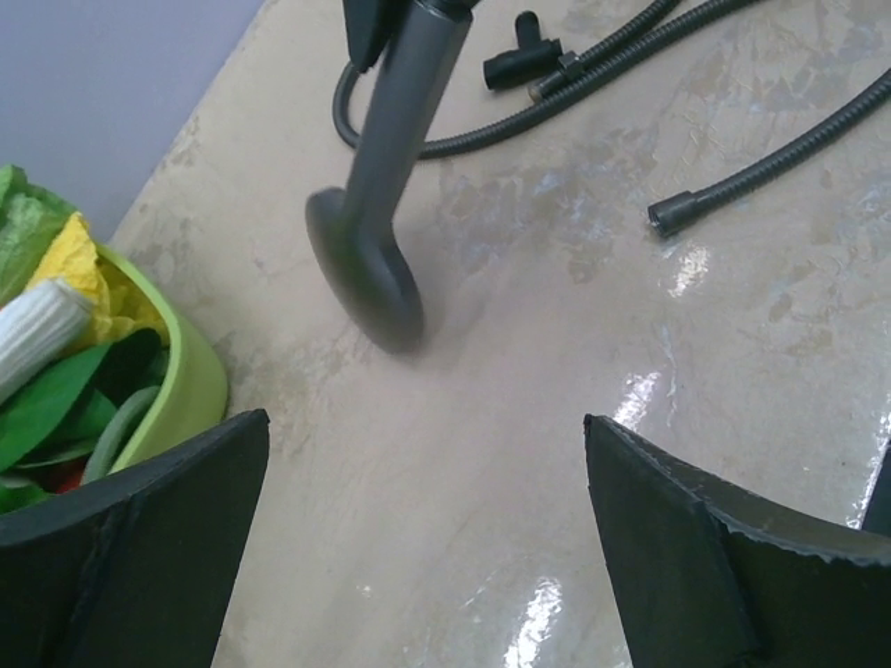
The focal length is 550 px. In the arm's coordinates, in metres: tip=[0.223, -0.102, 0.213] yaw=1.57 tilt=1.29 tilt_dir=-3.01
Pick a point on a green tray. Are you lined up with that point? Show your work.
Green tray: at (190, 404)
Going straight down, the gripper lands at: (577, 507)
Error right in the image ≈ -0.256 m
Error up in the image ≈ 0.076 m
Image right, in the arm's axes = (cos(yaw), sin(yaw)) = (cos(1.57), sin(1.57)) = (0.001, 1.000)
Image up, in the arm's axes = (-sin(yaw), cos(yaw)) = (-1.000, 0.001)
Move = error right * image right + error up * image up = -0.256 * (0.001, 1.000) + 0.076 * (-1.000, 0.001) = (-0.076, -0.256) m
Target = tip + move = (0.223, -0.102) + (-0.076, -0.256) = (0.147, -0.358) m
Distance to move = sqrt((-0.076)^2 + (-0.256)^2) = 0.267 m
Lined up (within 0.02 m)? 0.267 >= 0.02, so no
